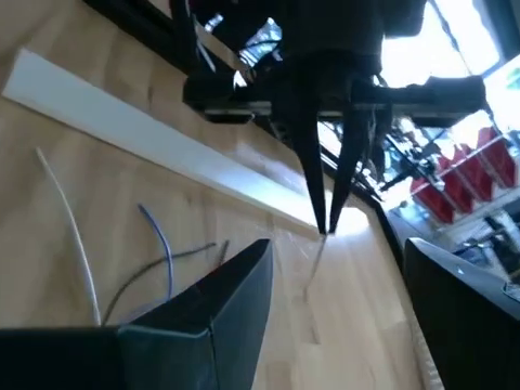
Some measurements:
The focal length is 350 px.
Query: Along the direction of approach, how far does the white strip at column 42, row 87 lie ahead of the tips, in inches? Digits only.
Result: 7.0
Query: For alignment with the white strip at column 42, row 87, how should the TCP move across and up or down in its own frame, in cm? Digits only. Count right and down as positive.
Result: [-21.1, -4.1]
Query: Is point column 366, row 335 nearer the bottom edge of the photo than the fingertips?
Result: yes
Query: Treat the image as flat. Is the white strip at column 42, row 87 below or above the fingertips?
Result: above
